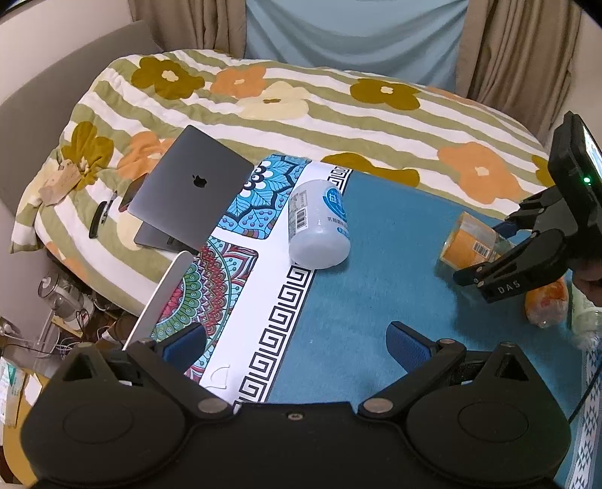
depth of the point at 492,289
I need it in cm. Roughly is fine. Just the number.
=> 19
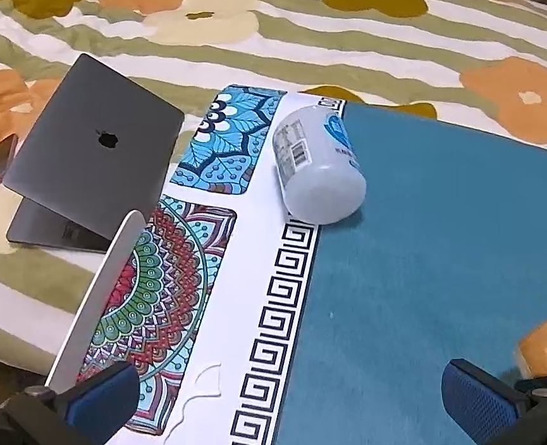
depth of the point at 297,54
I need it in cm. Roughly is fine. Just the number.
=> 88
